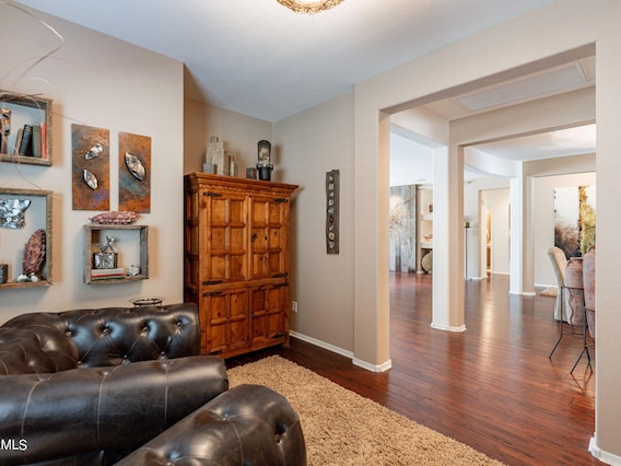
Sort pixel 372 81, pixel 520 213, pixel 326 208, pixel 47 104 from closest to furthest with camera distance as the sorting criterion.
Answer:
pixel 47 104 < pixel 372 81 < pixel 326 208 < pixel 520 213

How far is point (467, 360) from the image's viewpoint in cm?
335

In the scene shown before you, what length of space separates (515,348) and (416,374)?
148cm

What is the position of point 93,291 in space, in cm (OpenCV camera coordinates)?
(-168, 45, 241)

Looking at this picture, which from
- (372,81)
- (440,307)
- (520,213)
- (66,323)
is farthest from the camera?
(520,213)

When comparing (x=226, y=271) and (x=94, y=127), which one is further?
(x=226, y=271)

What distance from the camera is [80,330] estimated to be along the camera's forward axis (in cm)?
175

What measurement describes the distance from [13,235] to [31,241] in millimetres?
106

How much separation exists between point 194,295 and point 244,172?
1.73 meters

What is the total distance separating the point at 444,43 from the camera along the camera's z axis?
258 cm

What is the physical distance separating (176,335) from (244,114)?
3038 mm

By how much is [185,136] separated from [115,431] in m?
3.18

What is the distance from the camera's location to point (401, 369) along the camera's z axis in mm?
3157

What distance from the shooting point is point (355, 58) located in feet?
9.19

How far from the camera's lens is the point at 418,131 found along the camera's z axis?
3.93 meters

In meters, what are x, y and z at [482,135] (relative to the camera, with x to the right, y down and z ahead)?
(2.22, -1.26, 4.22)

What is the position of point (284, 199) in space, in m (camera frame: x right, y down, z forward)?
(-0.31, -0.39, 3.73)

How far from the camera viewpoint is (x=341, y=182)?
358 cm

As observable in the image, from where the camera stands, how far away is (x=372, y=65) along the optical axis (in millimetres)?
2918

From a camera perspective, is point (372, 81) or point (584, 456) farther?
point (372, 81)

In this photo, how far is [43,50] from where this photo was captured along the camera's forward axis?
2.17 m

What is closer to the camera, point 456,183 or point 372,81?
point 372,81

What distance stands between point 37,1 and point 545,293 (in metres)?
8.54
